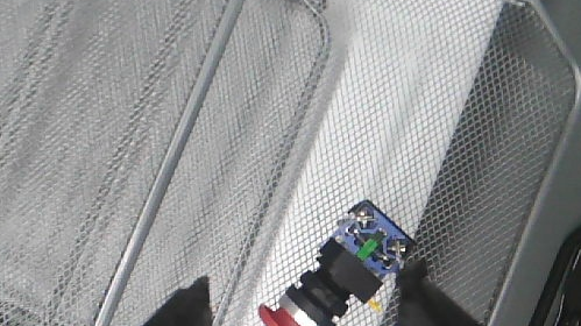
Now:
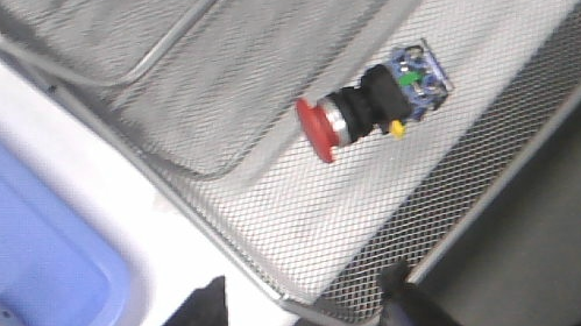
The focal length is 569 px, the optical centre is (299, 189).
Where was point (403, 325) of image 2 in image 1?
on the gripper
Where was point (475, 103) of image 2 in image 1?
[430, 169]
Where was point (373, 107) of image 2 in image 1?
[339, 293]
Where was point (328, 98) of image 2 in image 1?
[289, 295]
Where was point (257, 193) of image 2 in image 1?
out of view
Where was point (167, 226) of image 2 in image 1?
out of view
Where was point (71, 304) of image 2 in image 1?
out of view
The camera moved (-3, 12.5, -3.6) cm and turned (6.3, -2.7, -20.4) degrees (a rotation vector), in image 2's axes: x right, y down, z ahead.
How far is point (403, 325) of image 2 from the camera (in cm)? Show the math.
Match in image 1: it moves with the camera, so can't triangulate
Depth by eye: about 10.2 cm
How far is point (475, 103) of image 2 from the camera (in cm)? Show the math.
Match in image 1: (430, 169)
Lens distortion: small
Corrected for the turn = (430, 169) rotated by (-6.3, 2.7, 20.4) degrees = (447, 283)
Parallax in y = 283 - 103 = 180 px
Pixels from centre = 283 - 189 = 94 px
Depth = (focal length * move down - pixels from centre * move ahead) / parallax = (569 * 12.5 - 94 * (-3.6)) / 180 = (7112.5 - (-338.4)) / 180 = 7450.9 / 180 = 41.4 cm
